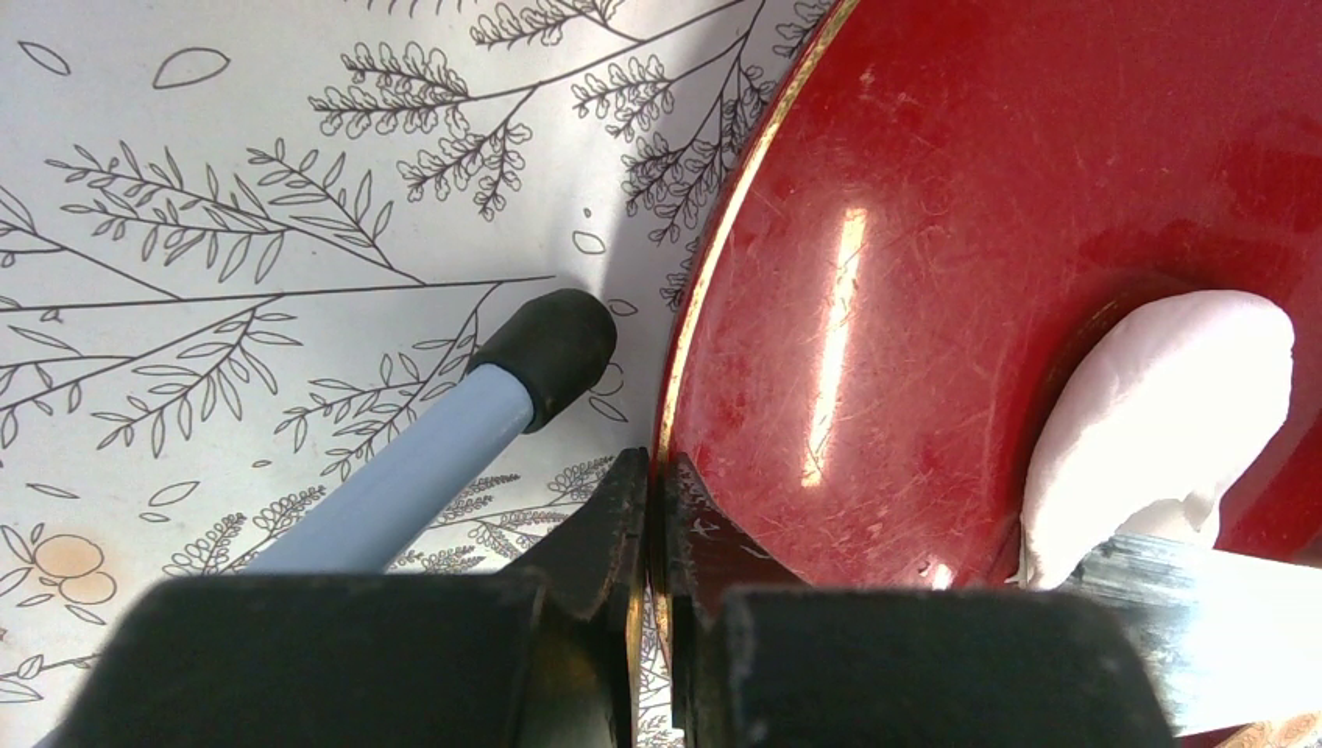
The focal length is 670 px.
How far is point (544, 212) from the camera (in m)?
0.128
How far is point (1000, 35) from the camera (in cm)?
13.4
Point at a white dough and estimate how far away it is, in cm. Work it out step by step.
Pixel: (1168, 416)
Opposite edges: (1089, 551), (1239, 292)
Span in the image = √((1239 - 1089)² + (551 - 292)²) = 299 px
Physical span ≈ 8.0 cm
Depth = focal length × physical span / span in the image = 670 × 8.0 / 299 = 17.9 cm
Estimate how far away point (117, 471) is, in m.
0.122
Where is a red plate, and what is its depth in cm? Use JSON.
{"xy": [1034, 164], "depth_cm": 15.1}
